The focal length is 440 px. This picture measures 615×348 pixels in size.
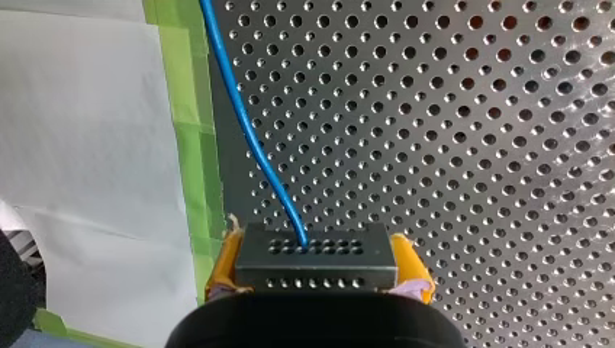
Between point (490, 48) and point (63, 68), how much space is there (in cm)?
36.1

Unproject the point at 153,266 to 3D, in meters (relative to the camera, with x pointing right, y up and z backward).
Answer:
(-0.180, -0.092, -0.506)

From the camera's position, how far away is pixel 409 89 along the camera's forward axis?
313 mm

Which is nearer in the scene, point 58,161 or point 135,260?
point 58,161

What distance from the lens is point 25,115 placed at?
0.450 meters

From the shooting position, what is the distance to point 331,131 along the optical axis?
348mm

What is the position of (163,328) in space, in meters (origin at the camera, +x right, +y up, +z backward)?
(-0.187, -0.182, -0.561)

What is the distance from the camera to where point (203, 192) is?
418mm

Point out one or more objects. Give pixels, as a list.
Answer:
- blue cable [244, 121]
- dark grey connector [316, 266]

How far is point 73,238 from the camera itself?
0.547 meters

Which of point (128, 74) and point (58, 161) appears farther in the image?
point (58, 161)

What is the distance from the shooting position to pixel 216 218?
43.2 cm

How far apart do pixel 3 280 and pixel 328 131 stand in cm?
50.6

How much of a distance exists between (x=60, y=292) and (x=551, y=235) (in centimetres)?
61.1

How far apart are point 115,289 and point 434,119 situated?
1.480 ft

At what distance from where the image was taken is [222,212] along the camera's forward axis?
1.395ft

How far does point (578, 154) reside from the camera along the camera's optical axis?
0.304m

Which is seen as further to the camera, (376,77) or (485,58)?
(376,77)
